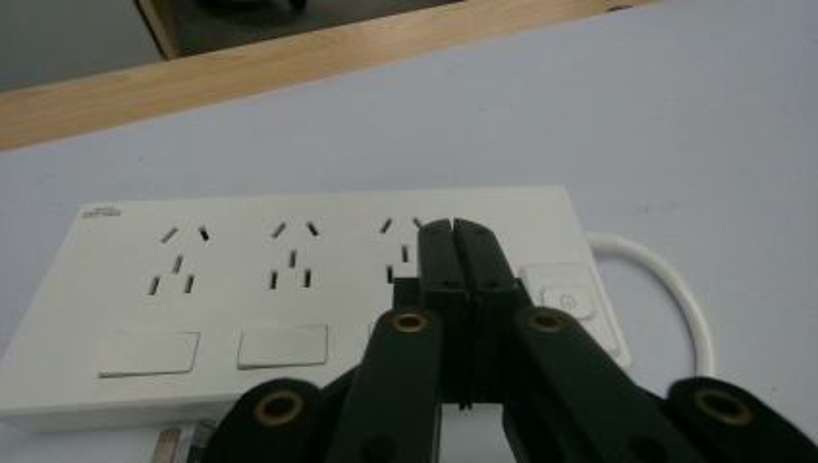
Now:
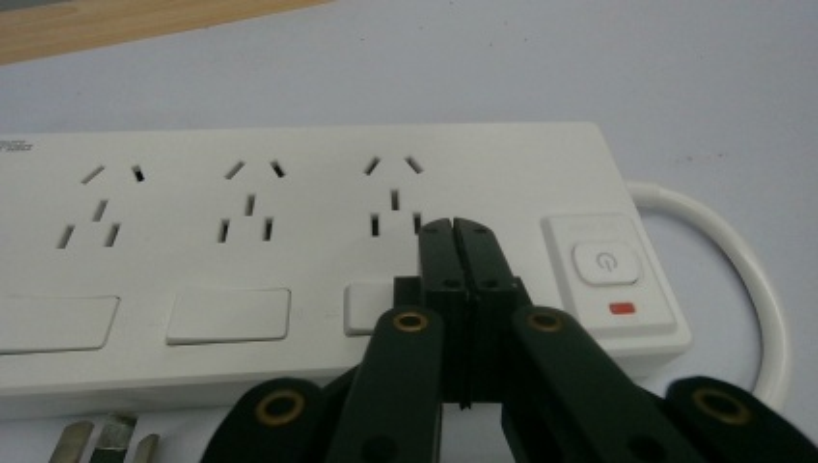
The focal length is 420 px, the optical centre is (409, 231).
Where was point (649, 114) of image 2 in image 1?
[613, 171]
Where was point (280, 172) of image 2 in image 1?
[315, 232]
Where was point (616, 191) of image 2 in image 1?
[578, 244]
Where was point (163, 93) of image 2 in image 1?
[208, 157]
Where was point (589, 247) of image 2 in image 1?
[554, 290]
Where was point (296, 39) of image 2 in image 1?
[317, 108]
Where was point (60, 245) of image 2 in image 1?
[151, 293]
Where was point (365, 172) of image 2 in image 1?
[381, 231]
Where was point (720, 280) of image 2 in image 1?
[665, 312]
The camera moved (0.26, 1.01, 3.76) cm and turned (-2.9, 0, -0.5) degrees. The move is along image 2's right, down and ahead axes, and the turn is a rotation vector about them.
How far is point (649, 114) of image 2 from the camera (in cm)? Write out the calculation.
Same point in image 1: (613, 171)
Lens distortion: small
Corrected for the turn = (613, 171) rotated by (2.9, 0, 0.5) degrees = (615, 151)
Disparity in y = 151 - 114 = 37 px
Pixels from centre = 151 - 231 = -80 px
Depth = (focal length × move down - pixels from centre × move ahead) / disparity = (420 × 1.01 - (-80) × 3.76) / 37 = (424.2 - (-300.8)) / 37 = 725 / 37 = 19.6 cm
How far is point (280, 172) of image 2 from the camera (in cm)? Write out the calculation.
Same point in image 1: (315, 232)
Lens distortion: small
Corrected for the turn = (315, 232) rotated by (2.9, 0, 0.5) degrees = (315, 210)
Disparity in y = 210 - 172 = 38 px
Pixels from centre = 210 - 231 = -21 px
Depth = (focal length × move down - pixels from centre × move ahead) / disparity = (420 × 1.01 - (-21) × 3.76) / 38 = (424.2 - (-78.96)) / 38 = 503.16 / 38 = 13.2 cm
